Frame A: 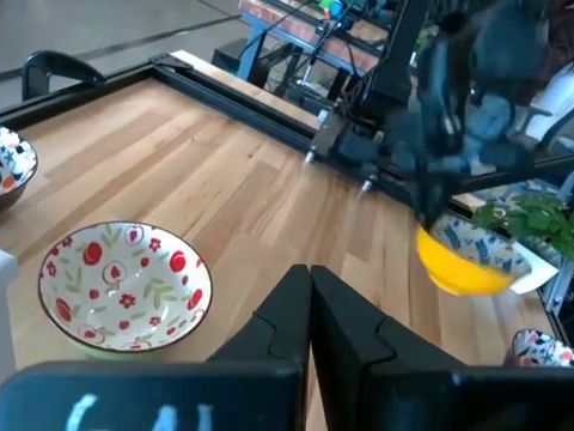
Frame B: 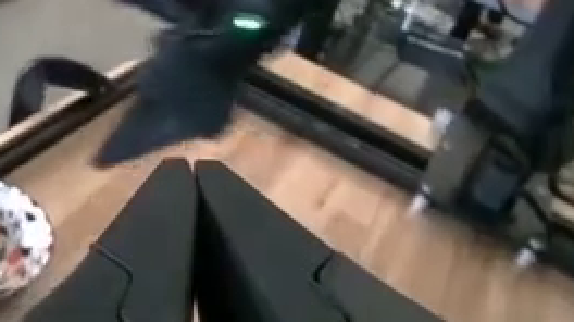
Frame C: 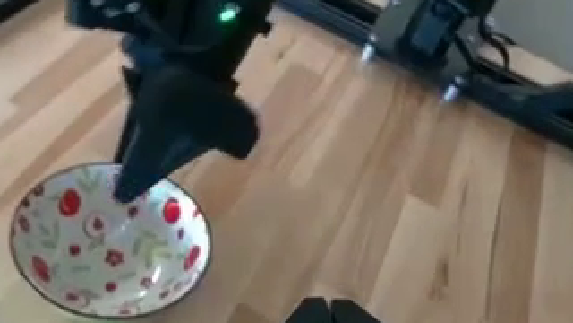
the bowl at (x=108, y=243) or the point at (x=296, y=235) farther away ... the point at (x=296, y=235)
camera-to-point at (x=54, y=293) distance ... 35.4 cm
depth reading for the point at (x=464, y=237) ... 52.7 cm
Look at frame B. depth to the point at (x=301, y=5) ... 43.9 cm
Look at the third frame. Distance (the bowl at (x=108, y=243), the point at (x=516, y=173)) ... 43.2 cm
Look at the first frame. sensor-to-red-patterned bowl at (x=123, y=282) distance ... 32.7 cm
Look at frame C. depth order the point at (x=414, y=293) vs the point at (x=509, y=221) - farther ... the point at (x=509, y=221)
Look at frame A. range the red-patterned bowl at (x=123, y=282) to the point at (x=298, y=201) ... 28.2 cm
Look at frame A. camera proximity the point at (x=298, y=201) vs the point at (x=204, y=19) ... the point at (x=298, y=201)
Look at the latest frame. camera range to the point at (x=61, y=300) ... 35.3 cm
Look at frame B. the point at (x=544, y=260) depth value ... 77.1 cm
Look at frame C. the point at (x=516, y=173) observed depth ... 62.0 cm
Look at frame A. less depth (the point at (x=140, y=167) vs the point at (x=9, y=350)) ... the point at (x=9, y=350)
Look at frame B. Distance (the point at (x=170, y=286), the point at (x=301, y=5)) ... 38.8 cm
